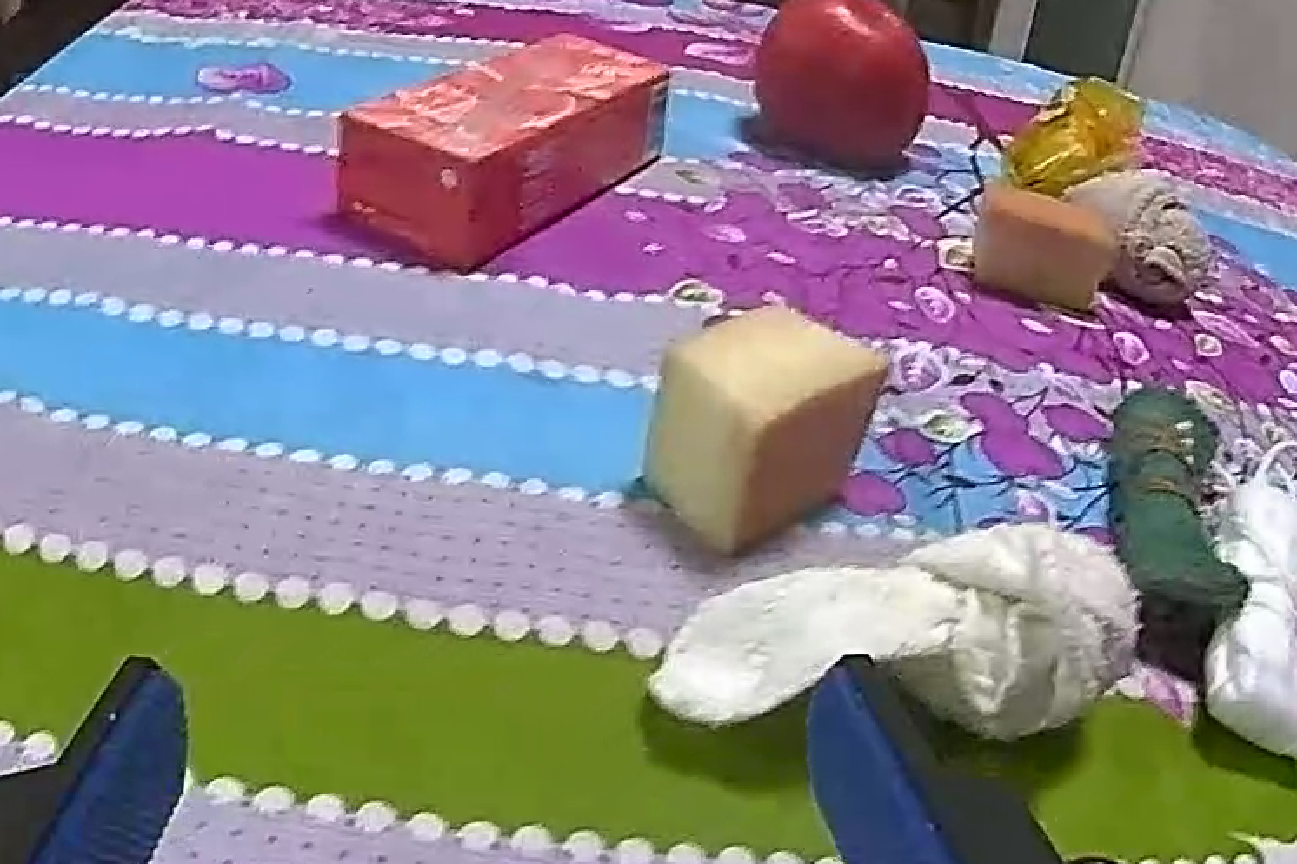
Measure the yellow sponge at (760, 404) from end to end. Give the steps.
Physical size ≈ 6.1 cm
Endpoints: (702, 550), (798, 312)
Size in the image = sqrt((798 - 702)^2 + (550 - 312)^2) = 257 px
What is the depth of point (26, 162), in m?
0.382
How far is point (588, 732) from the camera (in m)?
0.198
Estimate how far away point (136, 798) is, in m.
0.097
